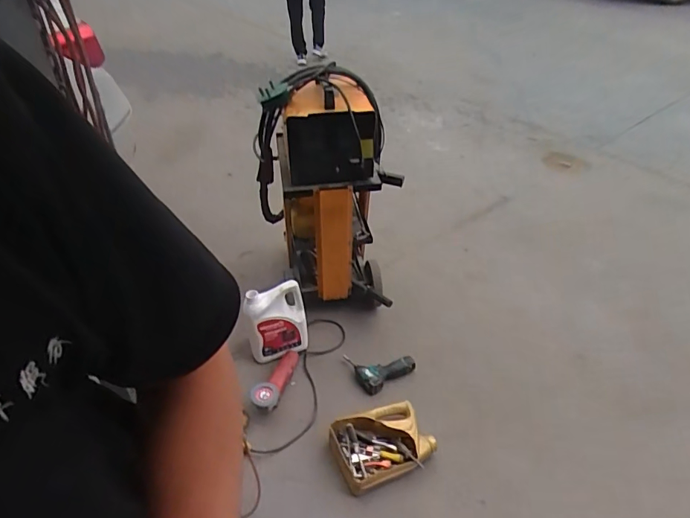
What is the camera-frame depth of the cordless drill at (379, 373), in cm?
164.4
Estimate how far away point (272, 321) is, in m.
1.606
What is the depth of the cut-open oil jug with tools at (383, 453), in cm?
142.0
